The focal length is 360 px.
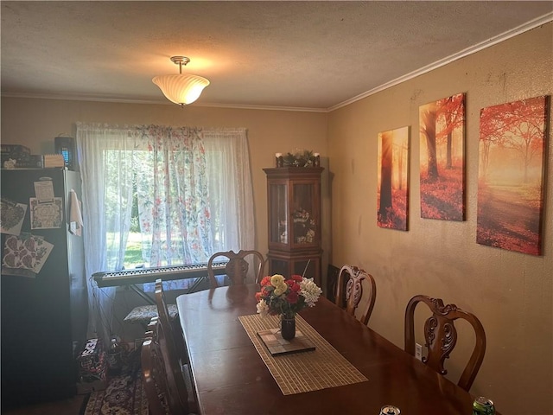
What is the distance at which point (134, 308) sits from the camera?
11.7 feet

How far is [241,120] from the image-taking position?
3.88m

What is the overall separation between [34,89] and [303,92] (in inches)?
92.2

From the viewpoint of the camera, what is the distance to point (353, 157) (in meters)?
3.65

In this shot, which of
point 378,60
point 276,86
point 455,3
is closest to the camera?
point 455,3

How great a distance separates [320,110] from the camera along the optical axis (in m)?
4.11

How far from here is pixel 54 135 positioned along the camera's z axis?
11.0ft

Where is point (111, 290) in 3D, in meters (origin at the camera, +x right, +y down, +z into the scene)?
(-1.59, 0.80, 3.52)

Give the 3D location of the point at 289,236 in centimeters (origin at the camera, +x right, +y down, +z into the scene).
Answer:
(14, 30, 374)

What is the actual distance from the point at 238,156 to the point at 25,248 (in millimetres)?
2031

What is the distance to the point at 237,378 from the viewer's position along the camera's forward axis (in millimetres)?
1488

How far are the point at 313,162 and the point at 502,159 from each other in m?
1.96

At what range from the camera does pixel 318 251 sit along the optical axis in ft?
12.6

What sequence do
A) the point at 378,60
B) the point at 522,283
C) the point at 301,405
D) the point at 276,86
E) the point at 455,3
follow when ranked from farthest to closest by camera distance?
1. the point at 276,86
2. the point at 378,60
3. the point at 522,283
4. the point at 455,3
5. the point at 301,405

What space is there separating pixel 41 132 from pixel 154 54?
175cm

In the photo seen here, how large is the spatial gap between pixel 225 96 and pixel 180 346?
222 cm

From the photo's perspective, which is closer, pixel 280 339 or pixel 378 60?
pixel 280 339

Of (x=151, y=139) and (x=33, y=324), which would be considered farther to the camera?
(x=151, y=139)

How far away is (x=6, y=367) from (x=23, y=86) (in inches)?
86.8

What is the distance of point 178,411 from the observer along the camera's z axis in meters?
1.26

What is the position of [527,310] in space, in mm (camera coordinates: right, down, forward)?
(1349, 555, 1961)

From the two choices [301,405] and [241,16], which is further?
[241,16]

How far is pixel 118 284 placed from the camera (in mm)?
3246
